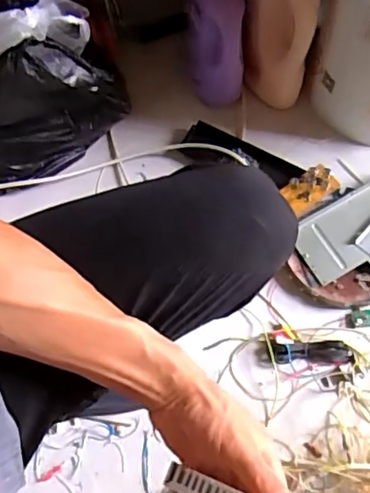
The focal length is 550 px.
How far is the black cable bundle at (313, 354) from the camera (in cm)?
81.9
